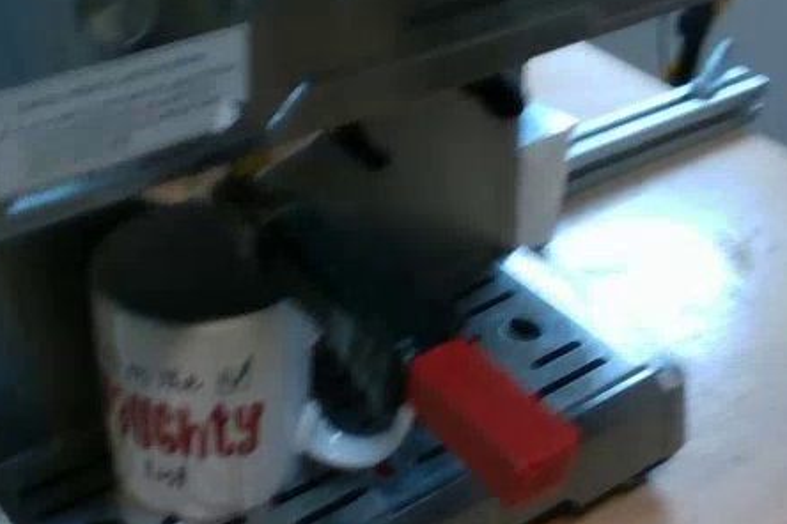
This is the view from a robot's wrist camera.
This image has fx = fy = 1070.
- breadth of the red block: 23 millimetres
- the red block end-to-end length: 48 millimetres
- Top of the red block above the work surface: 193 millimetres
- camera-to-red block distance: 260 millimetres
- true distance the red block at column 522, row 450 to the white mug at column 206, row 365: 143 millimetres
